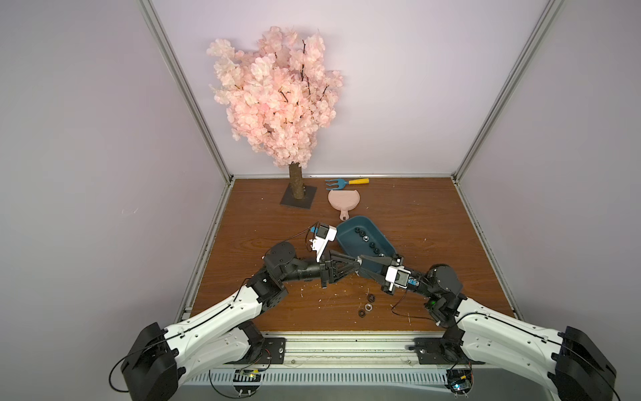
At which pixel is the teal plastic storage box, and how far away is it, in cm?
(357, 233), 101.5 cm
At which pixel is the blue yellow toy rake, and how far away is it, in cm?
(340, 184), 118.4 cm
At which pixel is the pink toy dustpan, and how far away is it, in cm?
(344, 201), 113.3 cm
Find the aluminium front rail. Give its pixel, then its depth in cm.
(305, 350), 76.7 cm
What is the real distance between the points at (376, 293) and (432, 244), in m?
0.32
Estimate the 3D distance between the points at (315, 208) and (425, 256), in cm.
50.0
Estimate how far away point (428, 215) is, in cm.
109.0
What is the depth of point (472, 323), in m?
0.54
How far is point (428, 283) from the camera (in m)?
0.57
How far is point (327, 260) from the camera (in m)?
0.59
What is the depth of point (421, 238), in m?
1.00
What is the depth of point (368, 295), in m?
0.85
